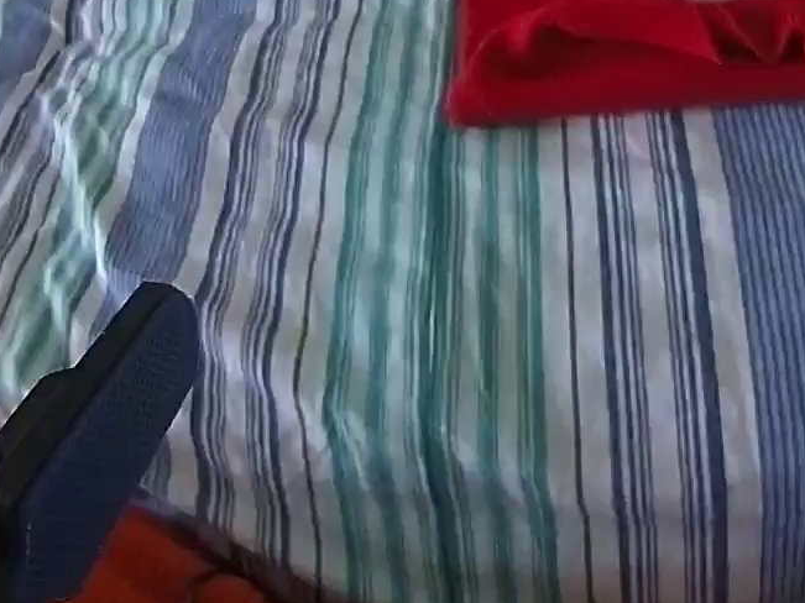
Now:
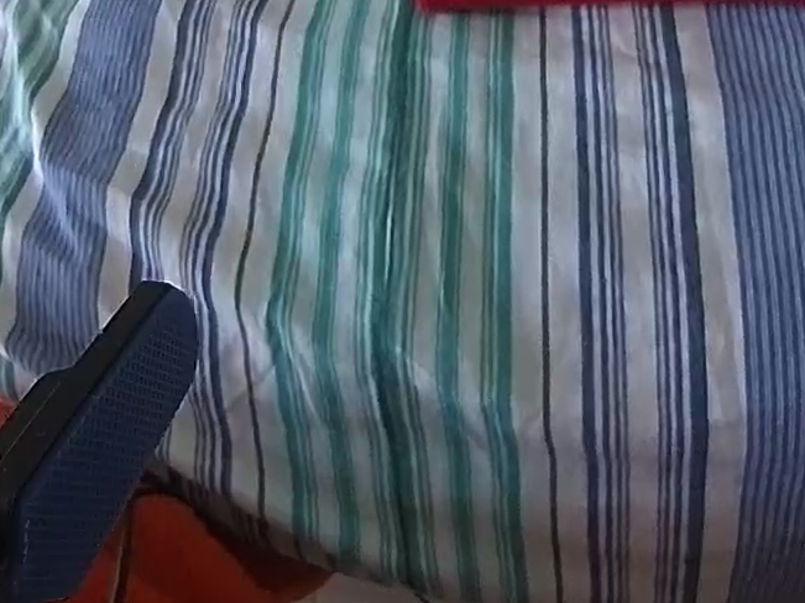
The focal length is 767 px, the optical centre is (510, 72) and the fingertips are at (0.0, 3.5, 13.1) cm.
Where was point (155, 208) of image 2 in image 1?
[216, 308]
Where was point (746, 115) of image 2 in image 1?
[750, 207]
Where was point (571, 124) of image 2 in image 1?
[593, 224]
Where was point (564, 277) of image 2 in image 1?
[591, 361]
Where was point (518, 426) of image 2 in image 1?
[554, 496]
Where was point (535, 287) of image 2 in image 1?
[565, 371]
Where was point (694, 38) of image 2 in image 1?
[701, 141]
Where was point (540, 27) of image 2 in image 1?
[563, 139]
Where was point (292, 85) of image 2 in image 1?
[339, 196]
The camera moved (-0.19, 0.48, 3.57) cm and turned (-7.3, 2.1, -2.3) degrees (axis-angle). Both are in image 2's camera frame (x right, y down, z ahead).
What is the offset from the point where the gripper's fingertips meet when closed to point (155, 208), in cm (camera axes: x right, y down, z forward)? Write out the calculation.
Same point in image 1: (216, 308)
Lens distortion: too large to triangulate
Estimated depth ≈ 30.5 cm
Right of the camera ≈ -15.5 cm
Down from the camera ≈ 5.9 cm
Offset = (right, down, depth) − fingertips = (-15.5, 5.9, 30.5) − (0.0, 3.5, 13.1) = (-15.5, 2.4, 17.4) cm
Between the fingers? no
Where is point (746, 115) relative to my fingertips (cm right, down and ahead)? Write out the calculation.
Same point in image 1: (750, 207)
Lens distortion: too large to triangulate
Estimated depth ≈ 29.9 cm
Right of the camera ≈ 9.5 cm
Down from the camera ≈ 1.7 cm
Offset = (right, down, depth) − fingertips = (9.5, 1.7, 29.9) − (0.0, 3.5, 13.1) = (9.5, -1.8, 16.8) cm
Between the fingers? no
